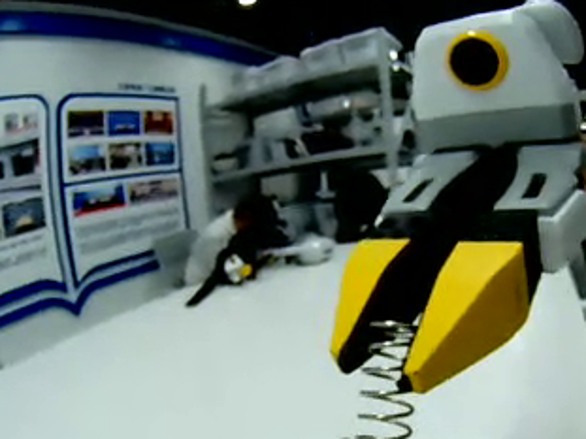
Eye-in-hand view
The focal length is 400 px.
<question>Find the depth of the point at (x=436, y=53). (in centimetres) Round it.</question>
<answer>17 centimetres</answer>
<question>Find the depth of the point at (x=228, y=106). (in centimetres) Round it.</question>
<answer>303 centimetres</answer>
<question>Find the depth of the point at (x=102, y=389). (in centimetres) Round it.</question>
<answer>58 centimetres</answer>
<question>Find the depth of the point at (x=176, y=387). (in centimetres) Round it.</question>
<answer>55 centimetres</answer>
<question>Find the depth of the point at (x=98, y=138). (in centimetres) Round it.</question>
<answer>228 centimetres</answer>
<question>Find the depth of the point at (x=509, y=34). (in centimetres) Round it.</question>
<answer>14 centimetres</answer>
